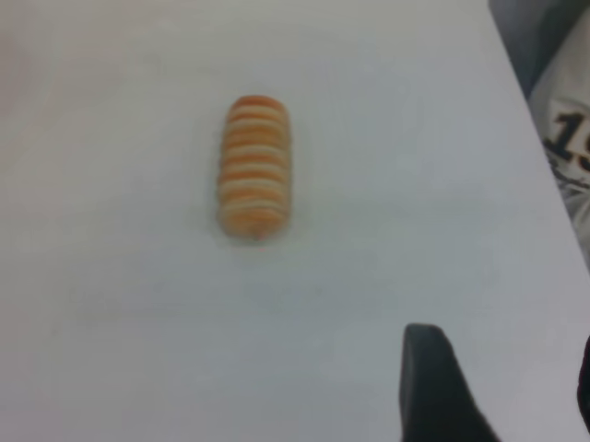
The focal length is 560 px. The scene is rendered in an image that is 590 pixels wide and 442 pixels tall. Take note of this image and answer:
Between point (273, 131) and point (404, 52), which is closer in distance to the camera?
point (273, 131)

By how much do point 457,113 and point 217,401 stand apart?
14.09 inches

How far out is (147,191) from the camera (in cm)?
50.0

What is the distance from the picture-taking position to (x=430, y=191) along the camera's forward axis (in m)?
0.51

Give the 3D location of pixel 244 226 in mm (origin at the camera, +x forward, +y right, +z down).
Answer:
(457, -37, 1)

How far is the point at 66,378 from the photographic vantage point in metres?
0.41

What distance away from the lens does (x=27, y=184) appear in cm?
50.0

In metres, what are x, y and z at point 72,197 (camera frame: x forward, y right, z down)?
(0.494, -0.191, -0.024)

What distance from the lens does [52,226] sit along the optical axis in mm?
479

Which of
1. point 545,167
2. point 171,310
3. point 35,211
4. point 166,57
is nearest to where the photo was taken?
point 171,310

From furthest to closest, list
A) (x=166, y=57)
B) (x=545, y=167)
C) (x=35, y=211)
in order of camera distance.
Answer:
(x=166, y=57) → (x=545, y=167) → (x=35, y=211)

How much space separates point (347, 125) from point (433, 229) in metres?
0.14

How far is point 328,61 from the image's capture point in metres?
0.59

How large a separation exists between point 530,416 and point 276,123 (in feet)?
1.02

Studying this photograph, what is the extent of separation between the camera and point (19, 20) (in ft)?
1.98

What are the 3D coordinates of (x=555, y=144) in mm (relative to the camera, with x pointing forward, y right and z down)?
(674, 315, -97)

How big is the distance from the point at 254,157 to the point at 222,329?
0.484 feet

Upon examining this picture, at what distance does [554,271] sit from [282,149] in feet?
0.83

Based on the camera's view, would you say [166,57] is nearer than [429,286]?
No

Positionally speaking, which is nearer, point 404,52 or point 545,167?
point 545,167

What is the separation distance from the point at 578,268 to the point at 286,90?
1.034ft

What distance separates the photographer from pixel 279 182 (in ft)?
1.54

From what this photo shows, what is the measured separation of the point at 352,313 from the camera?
44.8 cm
